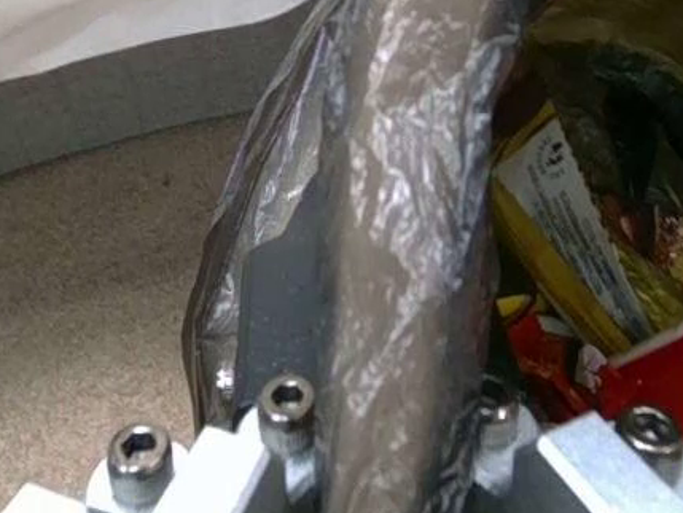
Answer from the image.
Q: Estimate depth: pixel (190, 72). I need it in millimetres. Leave out the unit.
A: 667
Q: Find the distance between pixel (66, 365) and pixel (50, 94). I need it in millimetres. Leave out the unit.
A: 183
Q: Distance, pixel (172, 254) to pixel (59, 309) (millimetres)? Leave out the unit.
A: 99
Q: Work out how far pixel (66, 365) is from the camera's viewpoint. I need it in millimetres. Leave out the unit.
A: 606
Q: Is pixel (59, 309) less than 300mm away from where the picture was taken? (Y/N)
A: N
Q: Estimate depth: pixel (172, 254). I need it in millimetres. Leave out the unit.
A: 638
Q: Pixel (110, 129) to pixel (80, 464), how far (millimetres)? Leave out the unit.
A: 237
Q: which is nearer, pixel (50, 94) or pixel (80, 464)
A: pixel (80, 464)
